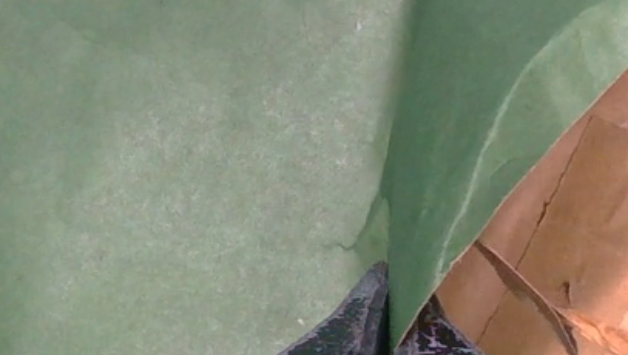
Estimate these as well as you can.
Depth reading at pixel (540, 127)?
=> Close to 4.2 in.
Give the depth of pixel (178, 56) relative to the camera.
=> 8.8 in or so.
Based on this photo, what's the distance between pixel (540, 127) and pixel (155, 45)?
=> Somewhere around 6.0 in.
